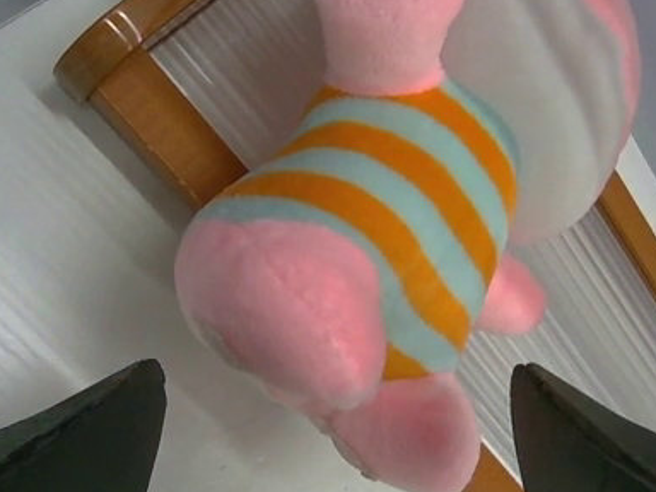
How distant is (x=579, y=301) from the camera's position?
0.333m

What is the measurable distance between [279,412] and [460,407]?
0.085 meters

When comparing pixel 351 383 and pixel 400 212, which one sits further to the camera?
pixel 400 212

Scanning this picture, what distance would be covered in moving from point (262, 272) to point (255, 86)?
5.21 inches

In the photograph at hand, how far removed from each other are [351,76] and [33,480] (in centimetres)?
11.0

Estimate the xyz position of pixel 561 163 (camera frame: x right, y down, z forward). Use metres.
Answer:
(0.066, -0.023, 0.188)

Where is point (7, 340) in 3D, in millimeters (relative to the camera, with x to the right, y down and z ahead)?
(-88, 26, 187)

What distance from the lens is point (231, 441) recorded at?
0.715 feet

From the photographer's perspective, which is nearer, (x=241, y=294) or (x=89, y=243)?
(x=241, y=294)

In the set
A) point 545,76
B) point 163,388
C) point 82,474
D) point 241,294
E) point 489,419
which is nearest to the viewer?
point 82,474

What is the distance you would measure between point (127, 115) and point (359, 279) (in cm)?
9.7

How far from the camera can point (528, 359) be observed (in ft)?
1.009

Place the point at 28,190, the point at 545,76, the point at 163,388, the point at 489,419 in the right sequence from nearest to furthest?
1. the point at 163,388
2. the point at 545,76
3. the point at 28,190
4. the point at 489,419

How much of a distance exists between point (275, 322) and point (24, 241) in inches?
4.11

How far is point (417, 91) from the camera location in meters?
0.163

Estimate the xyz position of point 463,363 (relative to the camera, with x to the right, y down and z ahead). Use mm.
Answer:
(58, 50, 284)

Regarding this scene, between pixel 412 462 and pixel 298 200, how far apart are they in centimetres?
6.7

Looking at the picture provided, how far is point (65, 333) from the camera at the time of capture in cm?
19.6

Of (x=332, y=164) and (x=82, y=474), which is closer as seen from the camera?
(x=82, y=474)

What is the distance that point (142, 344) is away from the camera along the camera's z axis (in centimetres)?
20.8

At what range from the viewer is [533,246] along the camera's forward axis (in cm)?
31.9

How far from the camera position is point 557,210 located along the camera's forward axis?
201 mm

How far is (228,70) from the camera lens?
23.9cm
